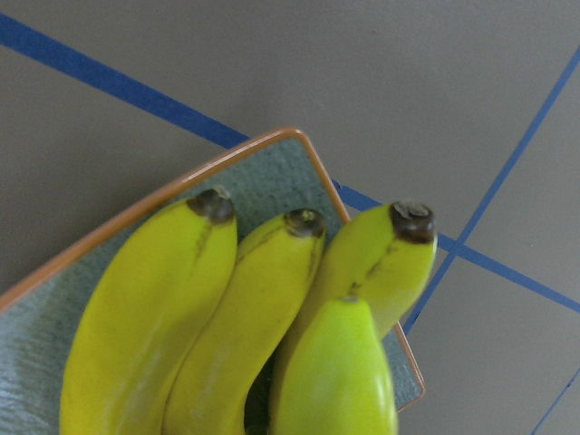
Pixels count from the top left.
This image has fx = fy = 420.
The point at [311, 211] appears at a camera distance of 16.1 centimeters.
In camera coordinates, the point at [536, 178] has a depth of 33.9 centimeters.
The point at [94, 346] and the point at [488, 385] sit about 45.5 centimeters from each other.
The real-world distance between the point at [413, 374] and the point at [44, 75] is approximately 24.6 centimeters.
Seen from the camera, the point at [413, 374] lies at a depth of 25.7 centimeters.
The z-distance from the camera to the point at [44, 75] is 16.2 centimeters.
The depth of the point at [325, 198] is 17.0 centimeters.
